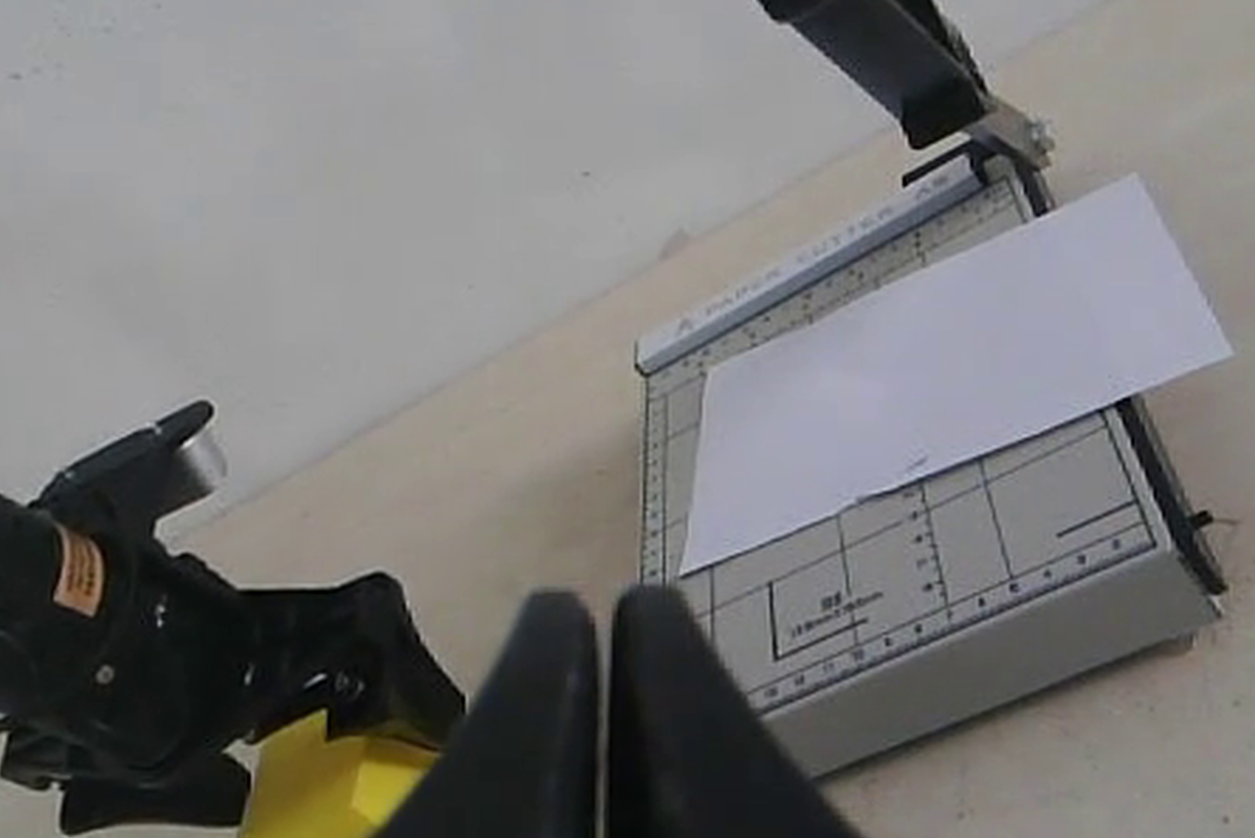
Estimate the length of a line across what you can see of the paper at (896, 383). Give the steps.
Real span ≈ 18.6 cm
Opposite edges: (695, 466), (1185, 264)
Apparent span = √((1185 - 695)² + (466 - 264)²) = 530 px
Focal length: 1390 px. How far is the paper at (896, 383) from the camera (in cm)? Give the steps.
Depth = focal length · real span / apparent span = 1390 · 18.6 / 530 = 48.8 cm
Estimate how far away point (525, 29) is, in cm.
67.9
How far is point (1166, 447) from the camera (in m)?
0.445
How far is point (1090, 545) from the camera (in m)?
0.385
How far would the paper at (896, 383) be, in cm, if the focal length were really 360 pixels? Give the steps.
Depth = focal length · real span / apparent span = 360 · 18.6 / 530 = 12.6 cm
